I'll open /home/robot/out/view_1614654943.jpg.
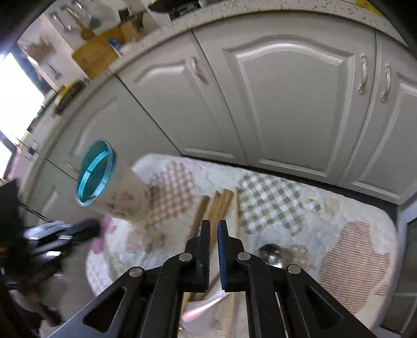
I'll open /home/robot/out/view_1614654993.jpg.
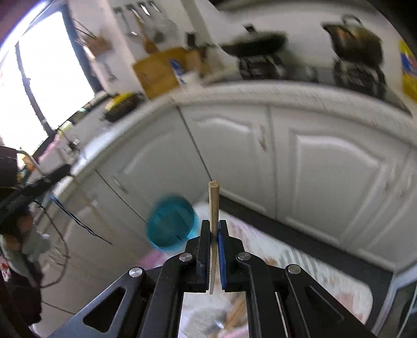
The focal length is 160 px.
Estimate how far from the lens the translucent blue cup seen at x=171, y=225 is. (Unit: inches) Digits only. 14.4
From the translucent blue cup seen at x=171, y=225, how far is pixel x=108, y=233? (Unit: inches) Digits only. 19.2
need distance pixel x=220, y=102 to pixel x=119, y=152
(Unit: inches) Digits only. 17.2
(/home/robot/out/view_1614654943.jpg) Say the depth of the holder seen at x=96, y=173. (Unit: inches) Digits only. 10.5
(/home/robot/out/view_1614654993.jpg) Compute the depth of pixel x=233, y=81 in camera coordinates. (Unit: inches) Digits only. 18.8
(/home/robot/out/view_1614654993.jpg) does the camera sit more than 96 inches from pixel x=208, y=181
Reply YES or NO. NO
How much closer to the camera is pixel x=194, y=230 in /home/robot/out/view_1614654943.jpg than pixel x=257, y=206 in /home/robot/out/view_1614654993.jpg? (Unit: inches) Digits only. 25.0
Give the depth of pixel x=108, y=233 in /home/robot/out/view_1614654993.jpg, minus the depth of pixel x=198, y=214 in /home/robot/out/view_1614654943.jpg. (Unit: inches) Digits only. 14.8
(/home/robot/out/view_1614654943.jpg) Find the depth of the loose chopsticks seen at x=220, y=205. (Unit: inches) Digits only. 9.4
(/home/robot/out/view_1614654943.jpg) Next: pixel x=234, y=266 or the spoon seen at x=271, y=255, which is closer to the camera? pixel x=234, y=266
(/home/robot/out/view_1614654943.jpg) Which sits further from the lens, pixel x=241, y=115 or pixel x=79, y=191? pixel x=241, y=115
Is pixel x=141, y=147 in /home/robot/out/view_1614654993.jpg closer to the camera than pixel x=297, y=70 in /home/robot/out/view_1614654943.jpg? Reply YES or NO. NO
